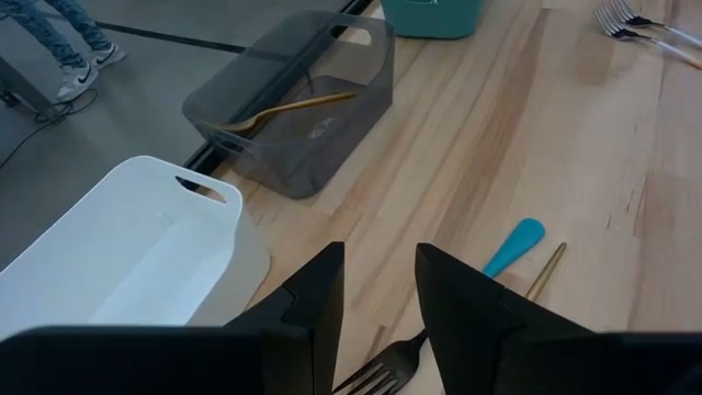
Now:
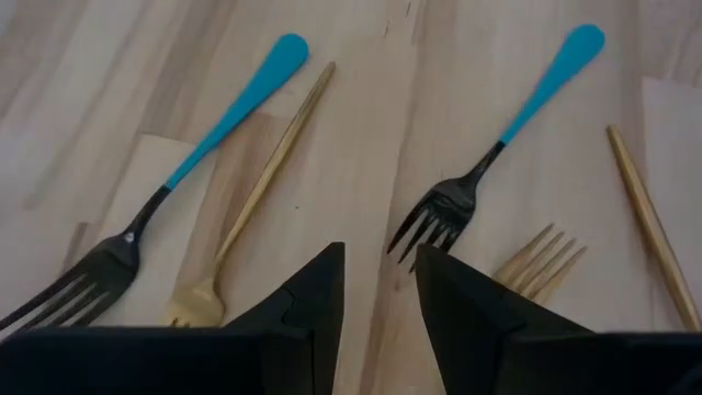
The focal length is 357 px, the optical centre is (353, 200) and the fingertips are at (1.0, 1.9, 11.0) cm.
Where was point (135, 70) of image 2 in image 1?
[419, 230]
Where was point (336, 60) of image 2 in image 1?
[567, 242]
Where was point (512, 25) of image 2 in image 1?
out of view
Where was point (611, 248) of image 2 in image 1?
out of view
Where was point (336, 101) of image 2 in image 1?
[569, 273]
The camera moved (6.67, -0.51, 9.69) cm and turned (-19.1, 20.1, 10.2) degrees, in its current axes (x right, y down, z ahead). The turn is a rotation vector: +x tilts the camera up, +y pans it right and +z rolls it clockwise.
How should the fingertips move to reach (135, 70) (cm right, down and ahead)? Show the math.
Match in image 1: (419, 230)
Lens distortion: small
With the camera's turn undone = (419, 230) rotated by (19.1, -20.1, -10.2) degrees = (285, 107)
Parallax in x = 285 - 135 = 150 px
Pixels from centre = 285 - 353 = -68 px
Depth = (focal length * move right - pixels from centre * move ahead) / parallax = (357 * 6.67 - (-68) * 9.69) / 150 = (2381.19 - (-658.92)) / 150 = 3040.11 / 150 = 20.3 cm
Right of the camera ≈ -12.6 cm
Down from the camera ≈ -7.5 cm
From the fingertips = (right, down, depth) - fingertips = (-12.6, -7.5, 20.3) - (1.0, 1.9, 11.0) = (-13.6, -9.4, 9.3) cm
Between the fingers? no
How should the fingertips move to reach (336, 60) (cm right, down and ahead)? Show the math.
Match in image 1: (567, 242)
Lens distortion: small
With the camera's turn undone = (567, 242) rotated by (19.1, -20.1, -10.2) degrees = (418, 99)
Parallax in x = 418 - 336 = 82 px
Pixels from centre = 418 - 353 = 65 px
Depth = (focal length * move right - pixels from centre * move ahead) / parallax = (357 * 6.67 - 65 * 9.69) / 82 = (2381.19 - 629.85) / 82 = 1751.34 / 82 = 21.4 cm
Right of the camera = (x - centre x) * depth / focal length = (336 - 353) * 21.4 / 357 = -1.0 cm
Down from the camera = (y - centre y) * depth / focal length = (60 - 200) * 21.4 / 357 = -8.4 cm
From the fingertips = (right, down, depth) - fingertips = (-1.0, -8.4, 21.4) - (1.0, 1.9, 11.0) = (-2.0, -10.3, 10.4) cm
Between the fingers? no
